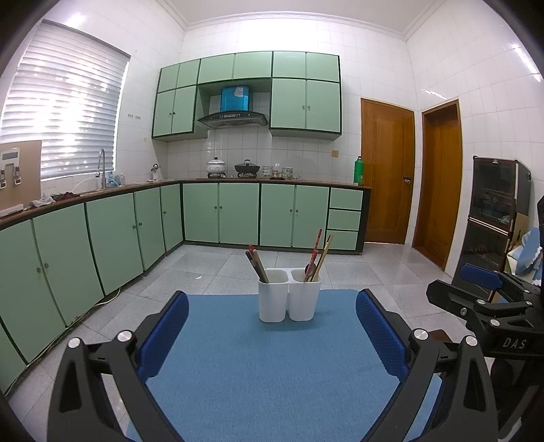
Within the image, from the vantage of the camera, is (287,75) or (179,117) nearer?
(287,75)

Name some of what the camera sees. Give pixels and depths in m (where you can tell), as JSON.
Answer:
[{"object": "blue mat", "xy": [265, 367], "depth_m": 0.350}, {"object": "white two-cup utensil holder", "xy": [289, 299], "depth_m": 0.485}, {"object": "pale wooden stick", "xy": [324, 253], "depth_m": 0.505}, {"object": "dark appliance cabinet", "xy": [492, 211]}]

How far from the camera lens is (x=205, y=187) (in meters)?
2.199

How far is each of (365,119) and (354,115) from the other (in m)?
0.161

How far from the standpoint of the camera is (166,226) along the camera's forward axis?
1.957 m

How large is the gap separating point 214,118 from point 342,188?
161.6 cm

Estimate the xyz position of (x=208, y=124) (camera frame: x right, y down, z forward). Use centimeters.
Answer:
(-78.5, -132.1, 225.7)

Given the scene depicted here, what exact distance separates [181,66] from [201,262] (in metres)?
2.490

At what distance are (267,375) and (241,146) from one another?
2.641 metres

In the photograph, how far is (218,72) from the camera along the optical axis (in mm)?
1881

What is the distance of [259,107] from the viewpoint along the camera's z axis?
2383 mm

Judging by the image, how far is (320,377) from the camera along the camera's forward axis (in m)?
0.322

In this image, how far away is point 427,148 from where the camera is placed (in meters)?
2.134

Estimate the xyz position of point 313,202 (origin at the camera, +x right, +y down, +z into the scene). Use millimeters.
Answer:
(428, -298, 2141)

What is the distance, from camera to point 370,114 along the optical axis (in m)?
2.251

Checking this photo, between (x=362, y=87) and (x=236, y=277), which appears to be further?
(x=362, y=87)

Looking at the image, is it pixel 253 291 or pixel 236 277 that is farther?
pixel 236 277

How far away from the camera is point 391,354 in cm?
6.9
